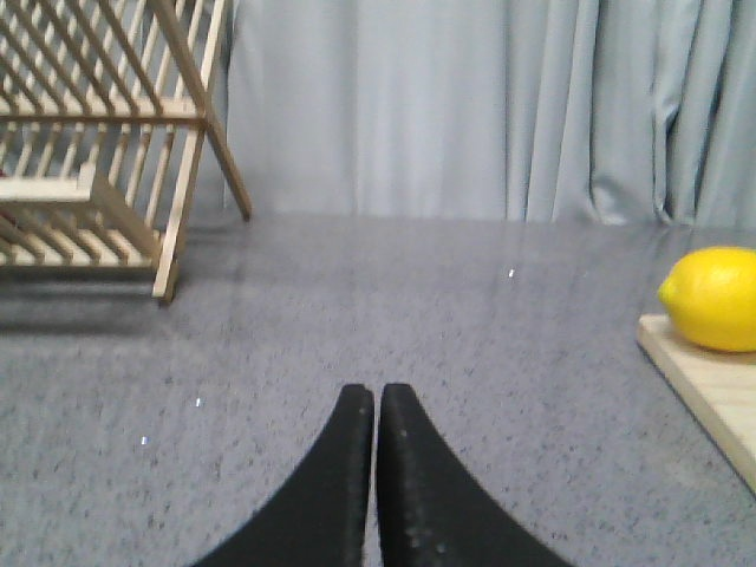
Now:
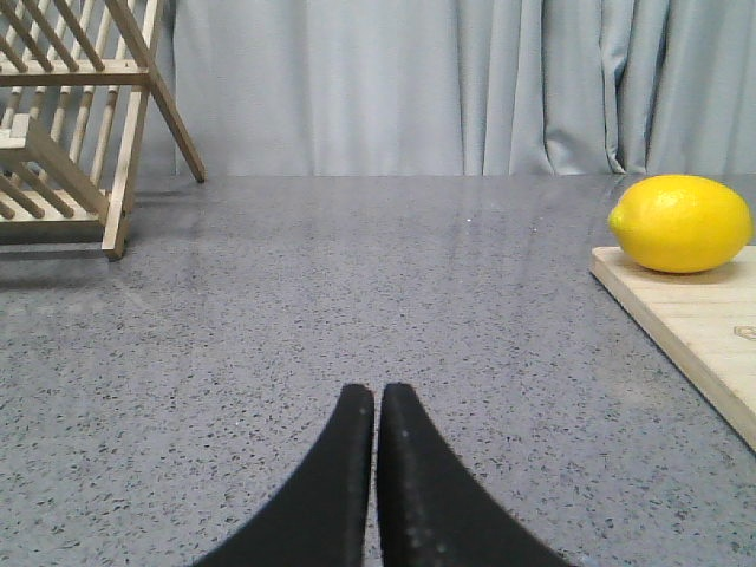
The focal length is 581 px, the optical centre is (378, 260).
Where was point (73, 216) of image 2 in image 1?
[128, 260]
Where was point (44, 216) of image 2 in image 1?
[100, 258]
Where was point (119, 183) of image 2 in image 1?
[172, 227]
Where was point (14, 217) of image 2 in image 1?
[73, 258]
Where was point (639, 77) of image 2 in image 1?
[692, 126]
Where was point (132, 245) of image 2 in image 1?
[181, 287]
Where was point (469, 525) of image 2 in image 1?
on the gripper
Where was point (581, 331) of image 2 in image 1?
[628, 411]
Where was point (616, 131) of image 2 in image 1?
[665, 181]
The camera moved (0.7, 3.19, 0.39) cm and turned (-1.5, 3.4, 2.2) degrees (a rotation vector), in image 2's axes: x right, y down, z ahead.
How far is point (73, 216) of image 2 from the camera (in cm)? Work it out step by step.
Match in image 1: (128, 260)
Lens distortion: small
With the camera's turn undone = (128, 260) rotated by (1.5, -3.4, -2.2) degrees = (86, 255)
Parallax in y = 255 - 216 = 39 px
Pixels from centre = 255 - 260 = -5 px
Depth = (focal length * move down - pixels from centre * move ahead) / parallax = (581 * 3.19 - (-5) * 0.39) / 39 = (1853.39 - (-1.95)) / 39 = 1855.34 / 39 = 47.6 cm
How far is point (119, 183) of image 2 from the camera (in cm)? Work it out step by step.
Match in image 1: (172, 227)
Lens distortion: small
With the camera's turn undone = (172, 227) rotated by (1.5, -3.4, -2.2) degrees = (130, 220)
Parallax in y = 220 - 183 = 37 px
Pixels from centre = 220 - 260 = -40 px
Depth = (focal length * move down - pixels from centre * move ahead) / parallax = (581 * 3.19 - (-40) * 0.39) / 37 = (1853.39 - (-15.6)) / 37 = 1868.99 / 37 = 50.5 cm
